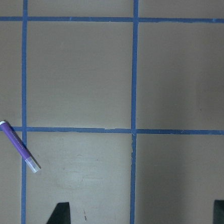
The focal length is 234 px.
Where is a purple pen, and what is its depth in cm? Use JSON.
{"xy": [16, 143], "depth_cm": 51.5}
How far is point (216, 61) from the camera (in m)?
0.504
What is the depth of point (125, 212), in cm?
52.0
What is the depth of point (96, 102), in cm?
51.4
